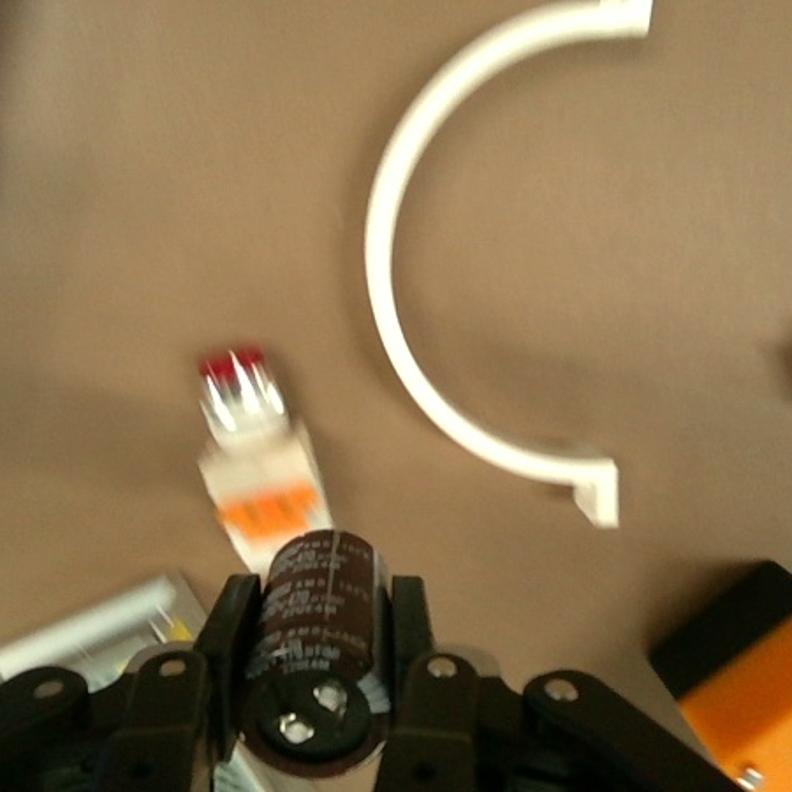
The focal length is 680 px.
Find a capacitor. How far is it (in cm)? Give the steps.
Location: (315, 717)
Edge pixels: (252, 653), (389, 653)
Size in pixels = 389 − 252 = 137 px
Physical size ≈ 2.5 cm
Distance = focal length × physical size ÷ size in pixels = 680 × 2.5 ÷ 137 = 12.4 cm
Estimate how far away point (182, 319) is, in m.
0.25
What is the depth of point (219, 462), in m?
0.24
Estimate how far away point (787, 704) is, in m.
0.24
